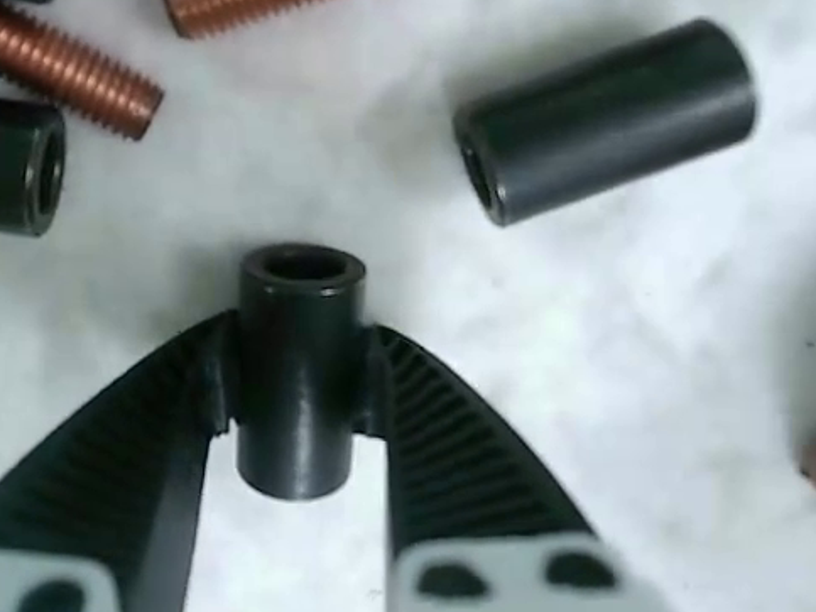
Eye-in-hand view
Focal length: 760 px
Based on the photo, the length of the black sleeve is estimated at 4.4 cm.
Side to side, the width of the black sleeve is about 2.1 cm.
The camera depth at the black sleeve is 12.3 cm.
